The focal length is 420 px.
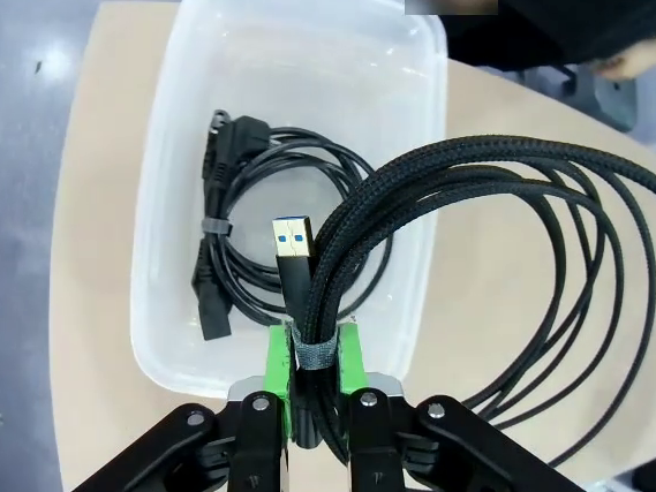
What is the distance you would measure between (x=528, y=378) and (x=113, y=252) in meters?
0.516

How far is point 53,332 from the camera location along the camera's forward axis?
0.347 meters

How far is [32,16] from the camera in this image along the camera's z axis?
40.73 inches

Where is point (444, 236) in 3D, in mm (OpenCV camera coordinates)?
(128, -10, 446)

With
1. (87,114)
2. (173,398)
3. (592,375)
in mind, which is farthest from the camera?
(592,375)

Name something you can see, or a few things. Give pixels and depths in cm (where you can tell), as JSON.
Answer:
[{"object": "blue tongue", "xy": [298, 237], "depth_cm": 13.1}, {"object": "braided black cable coil", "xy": [376, 212]}, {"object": "translucent white plastic bin", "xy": [296, 59], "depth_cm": 38.5}, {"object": "smooth black cable coil", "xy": [217, 255]}]

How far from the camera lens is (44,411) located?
1.099 metres

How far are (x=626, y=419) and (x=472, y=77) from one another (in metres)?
0.647

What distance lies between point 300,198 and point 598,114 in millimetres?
1267

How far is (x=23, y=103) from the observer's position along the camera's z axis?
105.2 centimetres

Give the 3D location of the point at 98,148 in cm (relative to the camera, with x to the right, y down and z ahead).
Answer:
(-21.9, -9.5, 35.1)

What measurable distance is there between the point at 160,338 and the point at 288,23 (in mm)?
307

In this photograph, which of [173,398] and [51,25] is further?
[51,25]

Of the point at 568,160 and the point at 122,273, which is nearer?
the point at 568,160

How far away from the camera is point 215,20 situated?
342 mm

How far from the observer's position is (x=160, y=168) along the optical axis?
26.7 centimetres

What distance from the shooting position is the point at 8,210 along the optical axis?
1.055 meters

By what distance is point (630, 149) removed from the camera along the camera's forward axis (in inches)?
20.79
